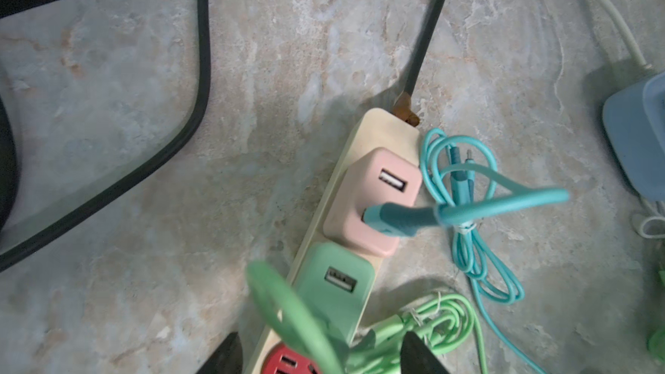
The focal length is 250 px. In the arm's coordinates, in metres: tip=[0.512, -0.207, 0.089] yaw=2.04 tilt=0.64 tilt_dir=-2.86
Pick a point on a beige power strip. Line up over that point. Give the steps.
Beige power strip: pixel (379, 130)
Where the gripper would land: (305, 296)
Gap right in the picture ≈ 0.046 m
Gap up in the picture ≈ 0.101 m
Picture right, in the arm's axes = (cos(yaw), sin(yaw)) = (cos(2.04), sin(2.04)) = (-0.452, 0.892)
Picture up, in the arm's axes = (-sin(yaw), cos(yaw)) = (-0.892, -0.452)
Move = gap right * picture right + gap up * picture up = 0.046 * (-0.452, 0.892) + 0.101 * (-0.892, -0.452) = (-0.111, -0.005) m
New position = tip + move = (0.512, -0.207) + (-0.111, -0.005) = (0.401, -0.212) m
Distance to move = sqrt((-0.111)^2 + (-0.005)^2) = 0.111 m
Already lined up (within 0.02 m)? 0.111 >= 0.02, so no
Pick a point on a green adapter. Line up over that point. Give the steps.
Green adapter: pixel (337, 286)
Where the gripper would land: (305, 296)
Gap right in the picture ≈ 0.010 m
Gap up in the picture ≈ 0.014 m
Picture right, in the arm's axes = (cos(yaw), sin(yaw)) = (cos(2.04), sin(2.04)) = (-0.452, 0.892)
Picture up, in the arm's axes = (-sin(yaw), cos(yaw)) = (-0.892, -0.452)
Move = gap right * picture right + gap up * picture up = 0.010 * (-0.452, 0.892) + 0.014 * (-0.892, -0.452) = (-0.017, 0.003) m
New position = tip + move = (0.512, -0.207) + (-0.017, 0.003) = (0.495, -0.204) m
Distance to move = sqrt((-0.017)^2 + 0.003^2) = 0.017 m
Already lined up (within 0.02 m)? 0.017 < 0.02, so yes
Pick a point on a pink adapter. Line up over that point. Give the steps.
Pink adapter: pixel (372, 200)
Where the gripper would land: (305, 296)
Gap right in the picture ≈ 0.027 m
Gap up in the picture ≈ 0.053 m
Picture right, in the arm's axes = (cos(yaw), sin(yaw)) = (cos(2.04), sin(2.04)) = (-0.452, 0.892)
Picture up, in the arm's axes = (-sin(yaw), cos(yaw)) = (-0.892, -0.452)
Move = gap right * picture right + gap up * picture up = 0.027 * (-0.452, 0.892) + 0.053 * (-0.892, -0.452) = (-0.059, 0.000) m
New position = tip + move = (0.512, -0.207) + (-0.059, 0.000) = (0.453, -0.207) m
Distance to move = sqrt((-0.059)^2 + 0.000^2) = 0.059 m
Already lined up (within 0.02 m)? 0.059 >= 0.02, so no
